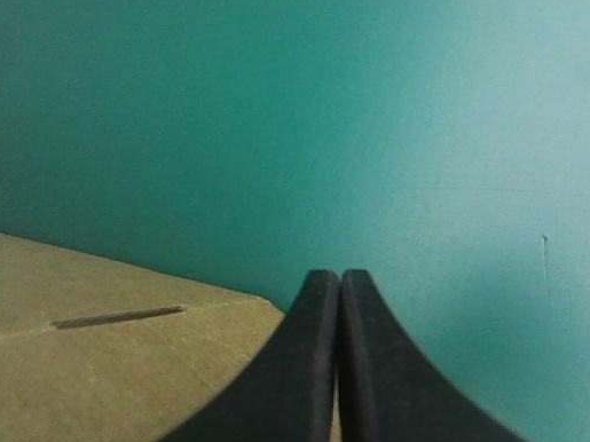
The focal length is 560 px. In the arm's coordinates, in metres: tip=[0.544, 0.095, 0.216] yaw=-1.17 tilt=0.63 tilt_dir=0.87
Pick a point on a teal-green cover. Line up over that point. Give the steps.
Teal-green cover: at (443, 103)
Going straight down, the gripper lands at: (429, 293)
Gap right in the picture ≈ 0.007 m
Gap up in the picture ≈ 0.087 m
Picture right, in the arm's axes = (cos(yaw), sin(yaw)) = (cos(-1.17), sin(-1.17)) = (0.390, -0.921)
Picture up, in the arm's axes = (-sin(yaw), cos(yaw)) = (0.921, 0.390)
Move = gap right · picture right + gap up · picture up = 0.007 · (0.390, -0.921) + 0.087 · (0.921, 0.390) = (0.083, 0.027) m
Target = tip + move = (0.544, 0.095) + (0.083, 0.027) = (0.627, 0.122) m
Distance to move = √(0.083² + 0.027²) = 0.087 m
Lined up before the move (within 0.02 m)? 0.087 ≥ 0.02, so no
